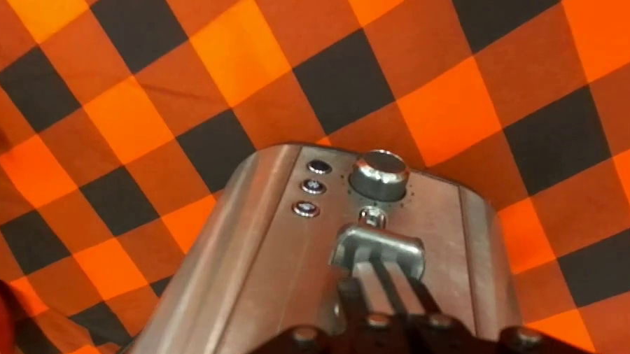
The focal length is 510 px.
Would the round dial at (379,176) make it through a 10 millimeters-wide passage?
no
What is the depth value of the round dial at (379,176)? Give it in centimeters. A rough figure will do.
23 centimeters
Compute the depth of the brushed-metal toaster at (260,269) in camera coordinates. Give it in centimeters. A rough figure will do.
19 centimeters
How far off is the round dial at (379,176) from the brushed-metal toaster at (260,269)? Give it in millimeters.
74 millimeters
